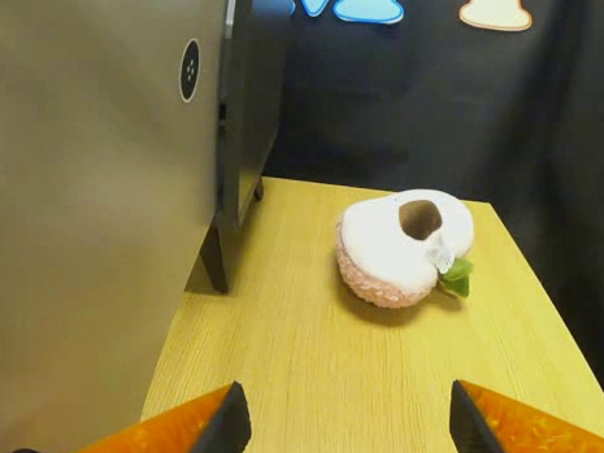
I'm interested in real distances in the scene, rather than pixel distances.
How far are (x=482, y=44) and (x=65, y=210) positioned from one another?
2.671ft

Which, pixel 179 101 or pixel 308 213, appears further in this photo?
pixel 308 213

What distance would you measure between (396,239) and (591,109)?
61.0 cm

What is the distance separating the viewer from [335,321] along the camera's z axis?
441mm

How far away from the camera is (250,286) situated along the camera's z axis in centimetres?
47.8

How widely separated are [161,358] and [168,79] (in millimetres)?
299

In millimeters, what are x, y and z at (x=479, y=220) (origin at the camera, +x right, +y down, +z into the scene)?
(298, -10, 648)

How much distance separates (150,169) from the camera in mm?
215

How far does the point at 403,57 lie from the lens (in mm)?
709

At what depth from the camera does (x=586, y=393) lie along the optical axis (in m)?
0.336

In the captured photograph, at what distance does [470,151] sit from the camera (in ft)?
2.545

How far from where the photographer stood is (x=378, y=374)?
0.380 m

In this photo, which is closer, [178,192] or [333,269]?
[178,192]

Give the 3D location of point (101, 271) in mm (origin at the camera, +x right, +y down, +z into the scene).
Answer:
(-92, 24, 172)

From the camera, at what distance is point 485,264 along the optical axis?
540 millimetres

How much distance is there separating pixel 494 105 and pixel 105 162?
2.552 feet

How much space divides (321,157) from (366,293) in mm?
444

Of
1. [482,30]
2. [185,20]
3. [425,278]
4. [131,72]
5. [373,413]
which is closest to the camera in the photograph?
[131,72]

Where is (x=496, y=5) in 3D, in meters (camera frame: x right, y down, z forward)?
(0.384, -0.507, 0.654)

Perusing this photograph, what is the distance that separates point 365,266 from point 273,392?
0.171 meters

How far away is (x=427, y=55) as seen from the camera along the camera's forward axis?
0.704m

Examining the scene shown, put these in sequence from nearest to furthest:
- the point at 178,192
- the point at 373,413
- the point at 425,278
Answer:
the point at 178,192 → the point at 373,413 → the point at 425,278
